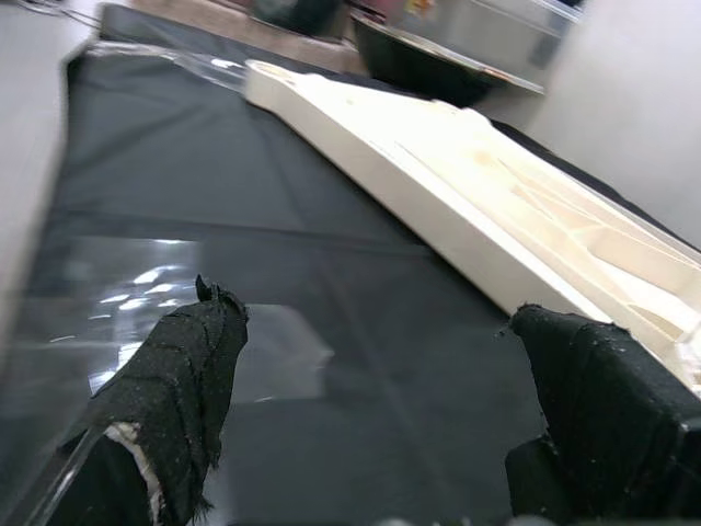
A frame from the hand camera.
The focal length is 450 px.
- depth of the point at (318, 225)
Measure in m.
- 0.324m
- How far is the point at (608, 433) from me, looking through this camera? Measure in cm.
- 6.9cm
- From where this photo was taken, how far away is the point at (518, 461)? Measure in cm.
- 8.9cm
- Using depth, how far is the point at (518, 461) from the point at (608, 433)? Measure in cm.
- 2.5cm
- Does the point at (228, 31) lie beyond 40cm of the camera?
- yes
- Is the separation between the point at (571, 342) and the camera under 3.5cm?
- no
